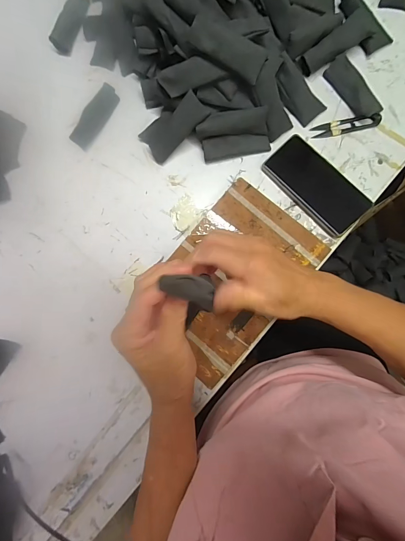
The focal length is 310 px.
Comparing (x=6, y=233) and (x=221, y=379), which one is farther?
(x=6, y=233)

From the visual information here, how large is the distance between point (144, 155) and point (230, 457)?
0.441 meters

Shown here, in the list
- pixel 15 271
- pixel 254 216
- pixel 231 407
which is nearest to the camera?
pixel 231 407

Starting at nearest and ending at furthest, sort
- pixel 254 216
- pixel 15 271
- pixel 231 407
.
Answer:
pixel 231 407 → pixel 254 216 → pixel 15 271

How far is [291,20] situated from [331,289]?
0.429 m

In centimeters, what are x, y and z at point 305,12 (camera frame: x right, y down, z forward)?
(15.7, -39.3, 46.7)

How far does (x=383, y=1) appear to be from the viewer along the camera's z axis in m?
0.475

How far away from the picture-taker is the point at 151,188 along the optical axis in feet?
1.633

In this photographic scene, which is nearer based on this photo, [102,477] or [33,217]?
[102,477]

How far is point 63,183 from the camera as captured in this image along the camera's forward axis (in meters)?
0.512

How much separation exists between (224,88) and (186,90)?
5.6 cm

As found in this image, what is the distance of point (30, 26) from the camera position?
55.1cm

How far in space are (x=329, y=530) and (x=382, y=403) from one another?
0.136m

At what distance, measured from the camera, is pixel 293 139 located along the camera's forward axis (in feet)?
1.540

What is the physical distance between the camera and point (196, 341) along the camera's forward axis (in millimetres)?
453

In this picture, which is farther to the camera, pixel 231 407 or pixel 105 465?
pixel 105 465

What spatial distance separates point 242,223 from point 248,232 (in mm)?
17

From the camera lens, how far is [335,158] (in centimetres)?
46.6

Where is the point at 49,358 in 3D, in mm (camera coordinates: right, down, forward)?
(-241, 139, 483)

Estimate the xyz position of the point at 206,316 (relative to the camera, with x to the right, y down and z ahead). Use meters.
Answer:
(0.005, 0.069, 0.456)

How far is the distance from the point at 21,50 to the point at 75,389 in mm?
597

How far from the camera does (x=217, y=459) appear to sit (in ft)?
0.995

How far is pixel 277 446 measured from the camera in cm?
28.6
